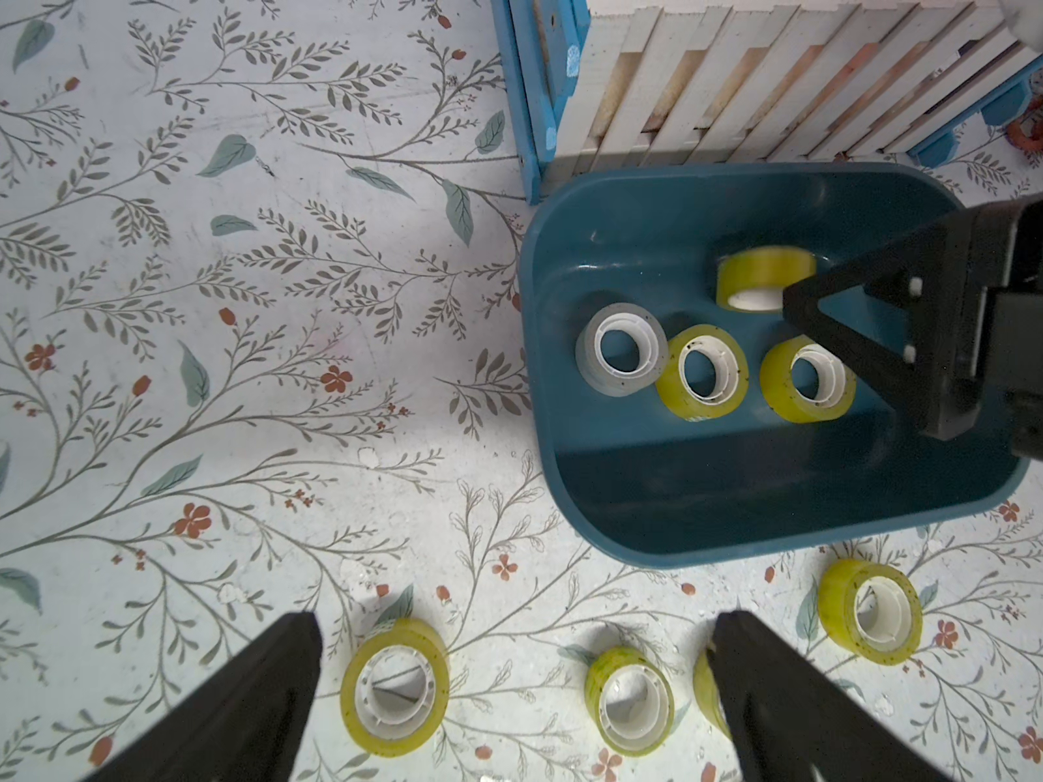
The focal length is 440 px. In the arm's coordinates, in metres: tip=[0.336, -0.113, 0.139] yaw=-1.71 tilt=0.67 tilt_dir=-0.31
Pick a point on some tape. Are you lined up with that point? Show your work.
Tape: pixel (882, 639)
Where the gripper would land if it went straight down: (492, 542)
Error right in the image ≈ 0.210 m
Error up in the image ≈ -0.049 m
Image right, in the arm's axes = (cos(yaw), sin(yaw)) = (cos(-1.71), sin(-1.71)) = (-0.139, -0.990)
Image up, in the arm's axes = (-sin(yaw), cos(yaw)) = (0.990, -0.139)
Move = error right × image right + error up × image up = 0.210 × (-0.139, -0.990) + (-0.049) × (0.990, -0.139) = (-0.078, -0.201) m
Target = tip + move = (0.336, -0.113) + (-0.078, -0.201) = (0.258, -0.314) m
Distance to move = √((-0.078)² + (-0.201)²) = 0.216 m
Lined up (within 0.02 m)? 0.216 ≥ 0.02, so no
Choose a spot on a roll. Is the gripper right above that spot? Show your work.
Roll: pixel (795, 408)
Where the gripper would land if it went straight down: (492, 542)
Error right in the image ≈ 0.172 m
Error up in the image ≈ 0.068 m
Image right, in the arm's axes = (cos(yaw), sin(yaw)) = (cos(-1.71), sin(-1.71)) = (-0.139, -0.990)
Image up, in the arm's axes = (-sin(yaw), cos(yaw)) = (0.990, -0.139)
Move = error right × image right + error up × image up = 0.172 × (-0.139, -0.990) + 0.068 × (0.990, -0.139) = (0.043, -0.180) m
Target = tip + move = (0.336, -0.113) + (0.043, -0.180) = (0.379, -0.293) m
Distance to move = √(0.043² + (-0.180)²) = 0.185 m
Lined up (within 0.02 m)? 0.185 ≥ 0.02, so no
